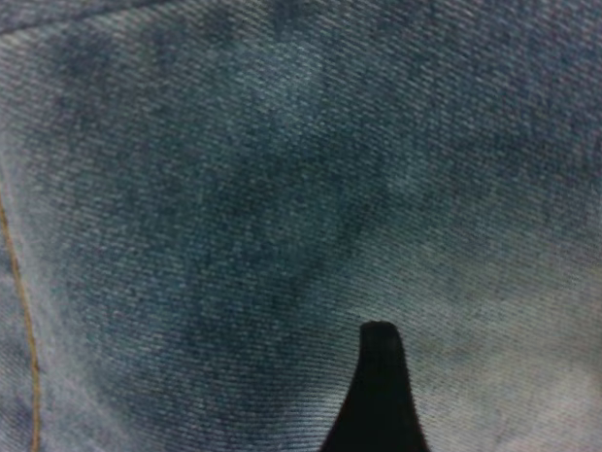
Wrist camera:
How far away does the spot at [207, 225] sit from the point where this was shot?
about 12.4 centimetres

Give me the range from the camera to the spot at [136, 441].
about 13.6 centimetres

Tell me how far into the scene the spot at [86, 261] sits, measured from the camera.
about 12.4 centimetres

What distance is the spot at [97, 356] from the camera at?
about 13.0 centimetres

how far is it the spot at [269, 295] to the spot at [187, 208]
about 2.6 centimetres

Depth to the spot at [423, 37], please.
about 12.1 centimetres

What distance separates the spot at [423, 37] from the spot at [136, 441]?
about 10.8 centimetres

